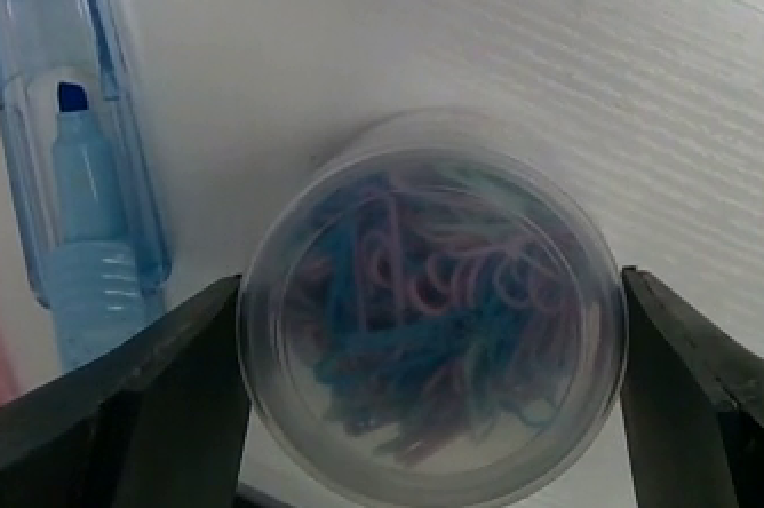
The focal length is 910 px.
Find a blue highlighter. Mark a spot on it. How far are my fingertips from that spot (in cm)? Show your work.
Where the fingertips would meet: at (436, 298), depth ≈ 14.9 cm
Blue highlighter: at (94, 248), depth ≈ 17.8 cm
Forward = object depth - fingertip depth = 17.8 - 14.9 = 2.9 cm
Right of the fingertips ≈ -6.8 cm
Down from the fingertips ≈ -0.6 cm
Total distance = √(forward² + right² + down²) = √(2.9² + (-6.8)² + (-0.6)²) = 7.4 cm
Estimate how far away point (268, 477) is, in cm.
19.8
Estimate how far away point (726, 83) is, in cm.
18.4
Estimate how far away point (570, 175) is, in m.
0.187
